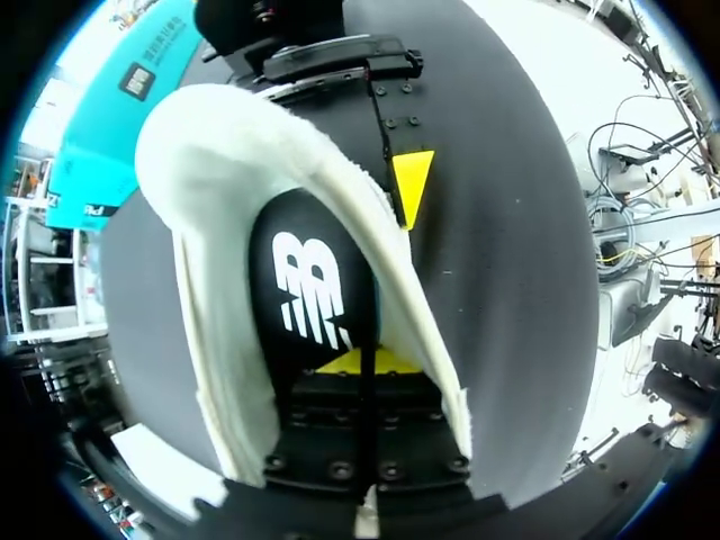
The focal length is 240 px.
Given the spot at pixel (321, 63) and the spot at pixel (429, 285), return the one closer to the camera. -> The spot at pixel (321, 63).
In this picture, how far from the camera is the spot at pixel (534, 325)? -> 119 mm.
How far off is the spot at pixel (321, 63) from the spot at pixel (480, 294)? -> 155 mm.
